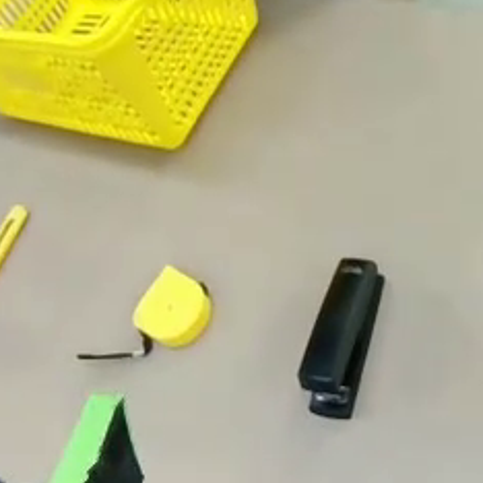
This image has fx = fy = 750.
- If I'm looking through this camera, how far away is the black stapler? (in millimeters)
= 531
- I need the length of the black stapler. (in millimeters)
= 119
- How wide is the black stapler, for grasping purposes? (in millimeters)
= 43
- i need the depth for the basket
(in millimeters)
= 906
